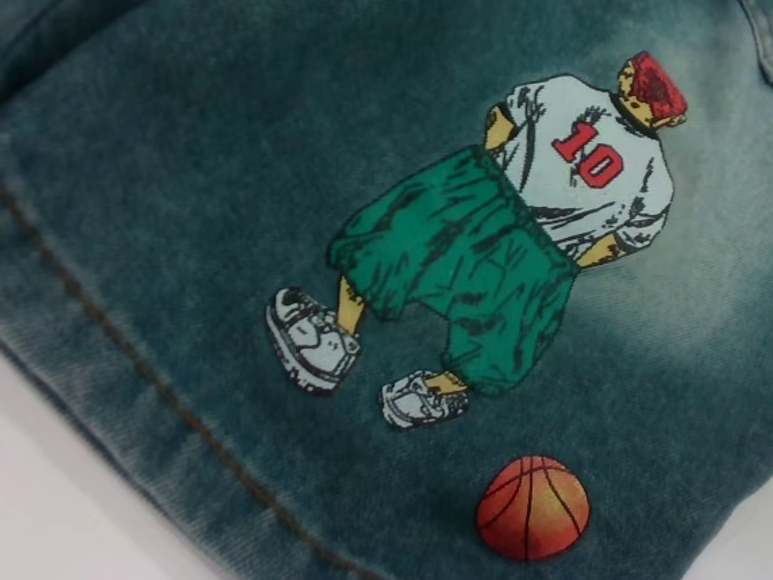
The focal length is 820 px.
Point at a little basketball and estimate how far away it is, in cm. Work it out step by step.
Location: (534, 507)
Endpoints: (497, 476), (568, 548)
Apparent size = √((568 − 497)² + (548 − 476)²) = 101 px
Actual size ≈ 2.6 cm
Depth = focal length × actual size / apparent size = 820 × 2.6 / 101 = 21.1 cm
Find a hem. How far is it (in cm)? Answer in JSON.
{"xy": [129, 368], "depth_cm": 17.4}
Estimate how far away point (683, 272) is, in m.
0.257
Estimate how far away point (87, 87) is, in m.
0.170
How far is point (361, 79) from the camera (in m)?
0.217
